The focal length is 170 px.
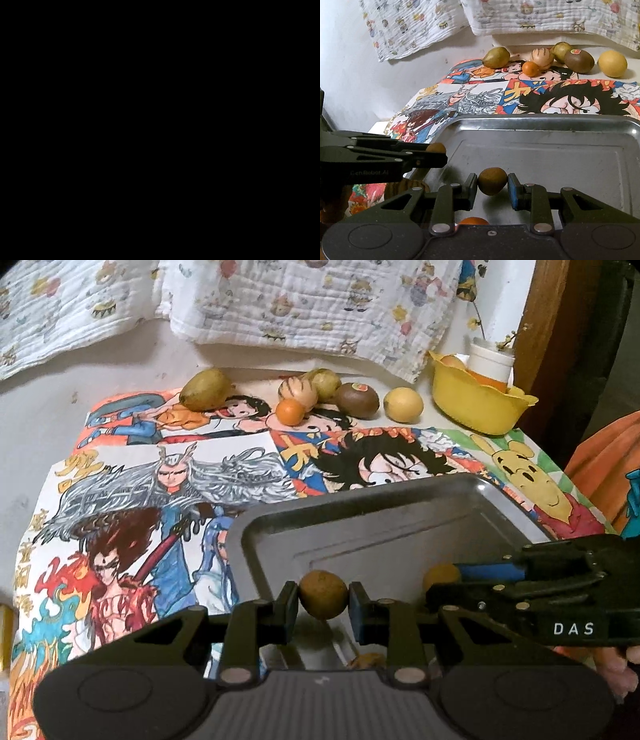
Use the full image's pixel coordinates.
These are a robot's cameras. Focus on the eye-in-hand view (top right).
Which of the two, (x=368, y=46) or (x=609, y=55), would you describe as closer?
(x=609, y=55)

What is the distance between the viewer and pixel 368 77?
85.1 centimetres

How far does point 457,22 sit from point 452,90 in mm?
215

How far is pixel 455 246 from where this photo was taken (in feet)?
0.151

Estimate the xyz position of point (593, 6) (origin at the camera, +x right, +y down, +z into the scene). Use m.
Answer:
(0.242, -0.281, 0.247)

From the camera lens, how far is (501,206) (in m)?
0.160

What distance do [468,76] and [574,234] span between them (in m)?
0.446

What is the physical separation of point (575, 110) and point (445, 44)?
47.3cm

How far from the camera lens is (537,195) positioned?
3.16 inches

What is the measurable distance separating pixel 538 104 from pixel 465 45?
35.6 centimetres

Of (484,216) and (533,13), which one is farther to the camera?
(533,13)

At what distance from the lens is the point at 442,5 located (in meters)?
0.387

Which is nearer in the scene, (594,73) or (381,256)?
(381,256)

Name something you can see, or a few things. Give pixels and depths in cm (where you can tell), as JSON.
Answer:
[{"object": "similar brown fruit", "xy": [492, 181], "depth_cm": 13.7}, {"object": "orange fruit", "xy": [473, 221]}, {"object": "kiwi", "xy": [579, 61], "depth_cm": 27.9}, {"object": "lemon", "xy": [612, 63], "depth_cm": 23.7}]

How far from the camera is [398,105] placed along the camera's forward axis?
921 millimetres

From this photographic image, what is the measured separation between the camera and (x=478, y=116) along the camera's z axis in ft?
0.881

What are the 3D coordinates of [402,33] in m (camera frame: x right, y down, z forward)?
(-0.296, -0.361, 0.536)

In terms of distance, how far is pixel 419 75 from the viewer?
0.674 metres
